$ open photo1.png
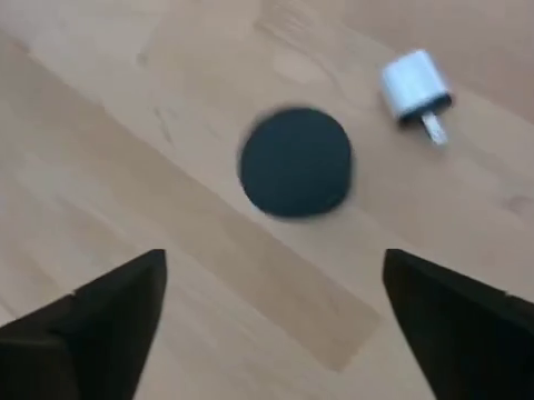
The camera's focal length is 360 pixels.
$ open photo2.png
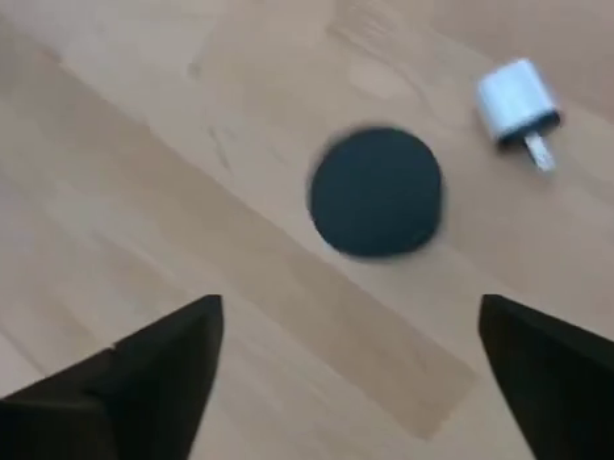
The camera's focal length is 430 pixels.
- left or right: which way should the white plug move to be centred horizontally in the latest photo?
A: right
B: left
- B
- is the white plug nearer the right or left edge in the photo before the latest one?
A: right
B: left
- A
